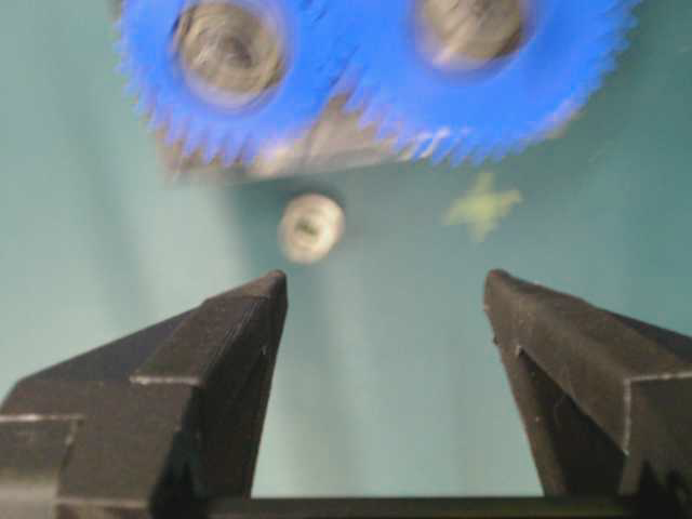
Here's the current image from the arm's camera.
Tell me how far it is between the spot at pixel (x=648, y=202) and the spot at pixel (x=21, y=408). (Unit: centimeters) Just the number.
26.0
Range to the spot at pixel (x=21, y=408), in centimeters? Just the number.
8.4
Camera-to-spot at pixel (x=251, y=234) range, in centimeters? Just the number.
29.6
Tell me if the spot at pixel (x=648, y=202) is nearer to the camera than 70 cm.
yep
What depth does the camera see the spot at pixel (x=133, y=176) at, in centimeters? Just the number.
28.7
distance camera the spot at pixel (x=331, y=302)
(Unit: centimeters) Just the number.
30.9
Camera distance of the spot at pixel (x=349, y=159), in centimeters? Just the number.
28.0
